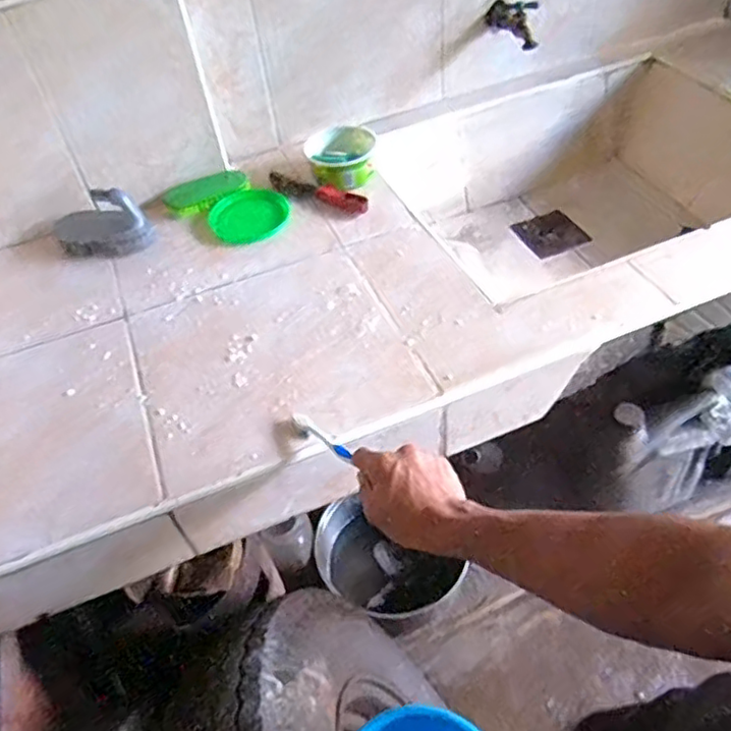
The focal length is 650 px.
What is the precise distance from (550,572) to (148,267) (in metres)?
0.706

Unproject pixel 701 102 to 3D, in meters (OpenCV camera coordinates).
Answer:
(0.636, -0.497, 1.220)

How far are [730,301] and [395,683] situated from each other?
74.8cm

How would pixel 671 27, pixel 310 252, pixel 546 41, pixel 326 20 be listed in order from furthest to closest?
pixel 671 27
pixel 546 41
pixel 326 20
pixel 310 252

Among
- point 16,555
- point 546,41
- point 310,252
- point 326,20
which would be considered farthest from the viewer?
point 546,41

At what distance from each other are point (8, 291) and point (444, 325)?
62.4 centimetres

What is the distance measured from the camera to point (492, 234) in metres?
1.206

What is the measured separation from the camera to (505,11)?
3.626ft

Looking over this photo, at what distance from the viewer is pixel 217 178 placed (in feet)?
3.371

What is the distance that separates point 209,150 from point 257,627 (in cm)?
69.6

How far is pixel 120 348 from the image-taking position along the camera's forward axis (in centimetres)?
81.0

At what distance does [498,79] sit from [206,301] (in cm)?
75.3

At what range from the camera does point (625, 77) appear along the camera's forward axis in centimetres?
125.9

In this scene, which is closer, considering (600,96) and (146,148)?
(146,148)

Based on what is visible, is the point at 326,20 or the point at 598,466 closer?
the point at 326,20

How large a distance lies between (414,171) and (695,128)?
0.558 metres

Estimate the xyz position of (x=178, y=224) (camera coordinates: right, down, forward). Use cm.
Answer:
(-28.5, -21.5, 98.5)

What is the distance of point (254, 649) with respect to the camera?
740 millimetres

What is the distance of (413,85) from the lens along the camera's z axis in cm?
118.2

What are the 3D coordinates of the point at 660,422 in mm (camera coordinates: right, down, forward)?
(556, 107, 1218)

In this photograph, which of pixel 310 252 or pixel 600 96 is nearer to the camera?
pixel 310 252

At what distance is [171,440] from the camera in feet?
2.288

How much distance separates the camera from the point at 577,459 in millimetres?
1279
